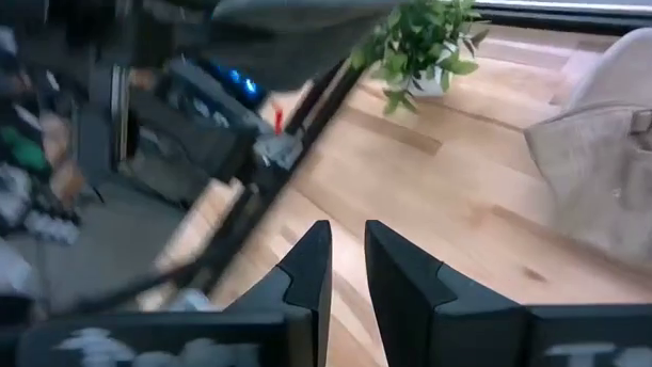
Q1. distance the surface at (22, 244) and the surface at (300, 52)
(Unit: cm) Digits only.
A1. 175.3

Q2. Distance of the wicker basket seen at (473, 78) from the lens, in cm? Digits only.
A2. Not visible

Q3. Tell me the distance from the viewpoint to the surface at (217, 229). (Unit: cm) Digits only.
A3. 61.2

Q4. The small potted plant seen at (429, 37) — depth, in cm? Digits only.
A4. 40.0

